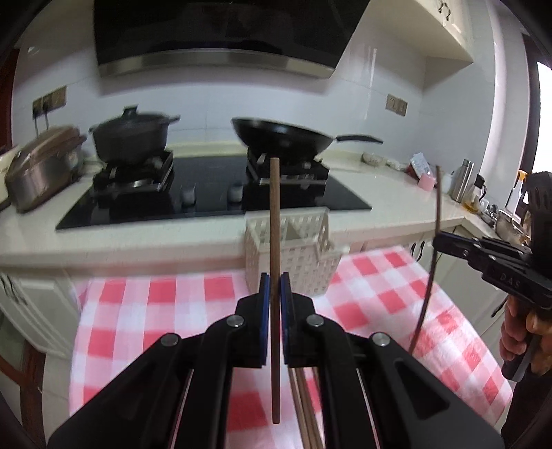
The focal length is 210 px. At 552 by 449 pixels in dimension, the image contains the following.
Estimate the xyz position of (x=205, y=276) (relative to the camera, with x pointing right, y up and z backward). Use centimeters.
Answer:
(-13.8, -9.8, -39.9)

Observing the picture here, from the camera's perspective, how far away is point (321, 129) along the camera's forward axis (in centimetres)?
90.6

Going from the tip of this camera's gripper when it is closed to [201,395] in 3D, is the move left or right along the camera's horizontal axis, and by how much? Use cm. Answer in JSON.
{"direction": "left", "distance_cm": 1.9}

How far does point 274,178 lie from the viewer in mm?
121

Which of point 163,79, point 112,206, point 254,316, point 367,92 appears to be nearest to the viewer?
point 254,316

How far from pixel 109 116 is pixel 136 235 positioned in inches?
26.70

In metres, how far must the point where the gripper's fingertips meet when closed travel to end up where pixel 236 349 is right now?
0.065

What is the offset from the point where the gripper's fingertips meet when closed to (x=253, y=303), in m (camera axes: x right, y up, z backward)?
(-0.010, 0.000, 0.038)

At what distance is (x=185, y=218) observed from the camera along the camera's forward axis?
38.9cm

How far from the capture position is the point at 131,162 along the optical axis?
1.412 feet

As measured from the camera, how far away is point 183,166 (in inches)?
24.82

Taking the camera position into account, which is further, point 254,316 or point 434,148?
point 434,148

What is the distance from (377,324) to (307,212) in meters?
0.251

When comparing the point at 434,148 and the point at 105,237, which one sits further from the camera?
the point at 434,148

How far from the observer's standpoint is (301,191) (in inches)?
21.65

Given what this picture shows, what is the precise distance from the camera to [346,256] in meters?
0.503

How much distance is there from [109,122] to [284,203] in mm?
494

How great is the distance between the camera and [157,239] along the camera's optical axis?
0.327 m

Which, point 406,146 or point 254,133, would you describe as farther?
point 406,146

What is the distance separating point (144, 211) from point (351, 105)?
3.211ft

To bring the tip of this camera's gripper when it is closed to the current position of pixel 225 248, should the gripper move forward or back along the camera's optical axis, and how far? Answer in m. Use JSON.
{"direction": "forward", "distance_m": 0.228}

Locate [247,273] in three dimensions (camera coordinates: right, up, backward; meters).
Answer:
(-0.051, -0.082, -0.376)

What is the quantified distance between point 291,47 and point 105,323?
3.021ft

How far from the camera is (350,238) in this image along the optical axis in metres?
0.442

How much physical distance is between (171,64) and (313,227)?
2.382 feet

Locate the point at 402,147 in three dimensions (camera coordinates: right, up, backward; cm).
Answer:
(79.4, 49.7, -109.0)

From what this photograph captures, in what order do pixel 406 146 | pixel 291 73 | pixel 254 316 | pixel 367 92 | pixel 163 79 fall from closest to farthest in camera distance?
pixel 254 316 < pixel 163 79 < pixel 291 73 < pixel 367 92 < pixel 406 146
